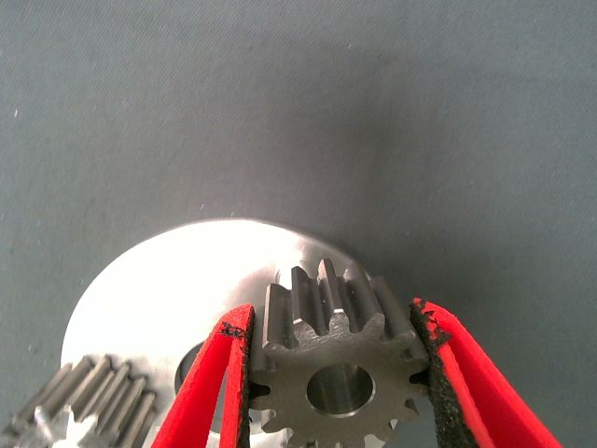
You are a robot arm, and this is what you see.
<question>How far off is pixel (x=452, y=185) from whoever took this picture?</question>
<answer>13.7 centimeters</answer>
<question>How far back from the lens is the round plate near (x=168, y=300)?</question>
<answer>13.5 centimeters</answer>
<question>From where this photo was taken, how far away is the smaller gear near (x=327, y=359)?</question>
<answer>7.7 centimeters</answer>
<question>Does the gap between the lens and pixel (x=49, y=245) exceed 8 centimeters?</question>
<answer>yep</answer>
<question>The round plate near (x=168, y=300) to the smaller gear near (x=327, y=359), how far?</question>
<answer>8.1 centimeters</answer>
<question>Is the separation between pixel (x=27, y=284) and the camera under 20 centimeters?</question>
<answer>yep</answer>
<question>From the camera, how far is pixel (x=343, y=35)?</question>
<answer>12.2 centimeters</answer>
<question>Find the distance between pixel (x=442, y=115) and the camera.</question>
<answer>13.0 centimeters</answer>
